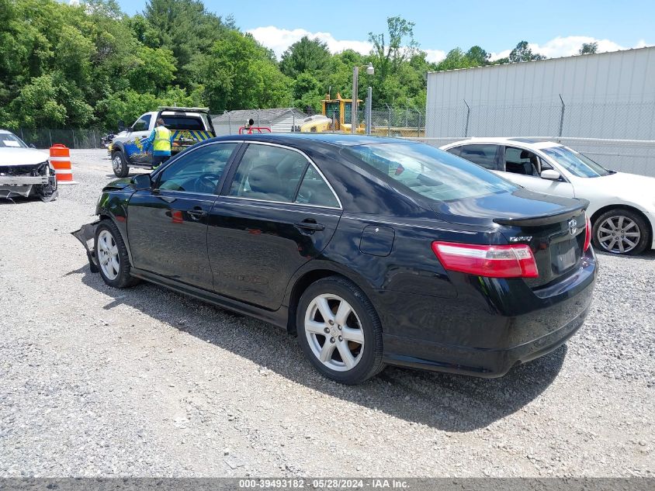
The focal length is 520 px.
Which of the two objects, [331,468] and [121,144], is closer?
[331,468]

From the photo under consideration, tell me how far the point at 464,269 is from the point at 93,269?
4.57 metres

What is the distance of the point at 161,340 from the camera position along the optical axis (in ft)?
13.7

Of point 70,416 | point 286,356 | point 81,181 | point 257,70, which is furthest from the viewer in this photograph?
point 257,70

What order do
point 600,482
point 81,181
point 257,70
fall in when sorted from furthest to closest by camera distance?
1. point 257,70
2. point 81,181
3. point 600,482

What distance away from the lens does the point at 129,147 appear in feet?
54.8

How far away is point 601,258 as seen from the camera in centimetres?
684

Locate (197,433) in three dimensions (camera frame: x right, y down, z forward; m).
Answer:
(-0.74, 1.07, 2.93)

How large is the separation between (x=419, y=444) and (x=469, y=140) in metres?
6.57

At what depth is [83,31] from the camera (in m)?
46.1

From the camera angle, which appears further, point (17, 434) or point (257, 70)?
point (257, 70)

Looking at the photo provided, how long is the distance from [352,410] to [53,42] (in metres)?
51.0

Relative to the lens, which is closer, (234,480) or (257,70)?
(234,480)

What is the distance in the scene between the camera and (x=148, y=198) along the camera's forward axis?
15.8 ft

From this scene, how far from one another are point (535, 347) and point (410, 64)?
263 ft

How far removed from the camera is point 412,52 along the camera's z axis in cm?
7280

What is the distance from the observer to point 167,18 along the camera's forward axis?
58.9m

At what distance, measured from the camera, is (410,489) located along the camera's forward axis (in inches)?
97.7

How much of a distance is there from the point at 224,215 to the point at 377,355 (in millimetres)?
1679

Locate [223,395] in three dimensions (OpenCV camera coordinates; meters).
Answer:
(-0.68, 0.97, 3.36)

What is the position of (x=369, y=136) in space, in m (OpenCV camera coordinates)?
(0.34, -0.90, 4.27)

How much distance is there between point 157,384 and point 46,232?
20.2 feet

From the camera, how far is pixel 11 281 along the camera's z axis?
578cm
